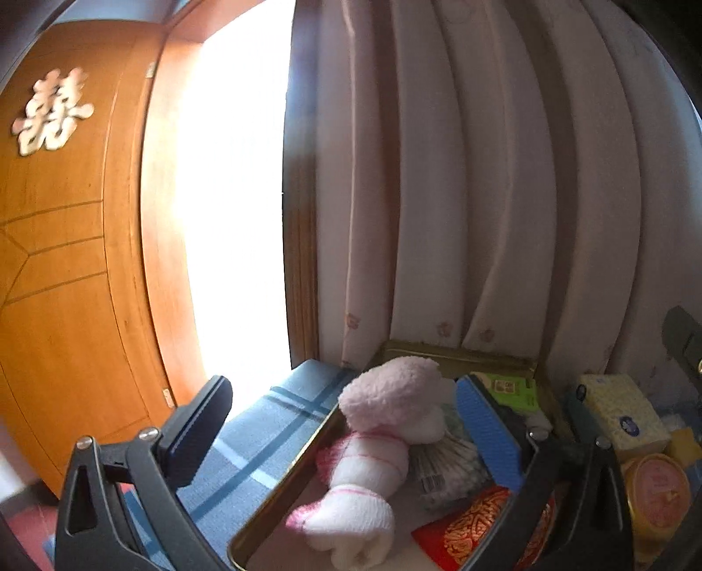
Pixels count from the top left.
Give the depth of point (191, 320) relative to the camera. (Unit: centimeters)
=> ~100.7 centimeters
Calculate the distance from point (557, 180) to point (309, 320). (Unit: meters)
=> ~0.374 meters
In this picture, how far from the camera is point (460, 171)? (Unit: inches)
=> ~8.8 inches
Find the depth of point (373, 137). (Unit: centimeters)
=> ~22.3 centimeters
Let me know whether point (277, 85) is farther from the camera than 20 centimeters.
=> yep
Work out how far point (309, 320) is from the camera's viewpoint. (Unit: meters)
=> ~0.405 meters
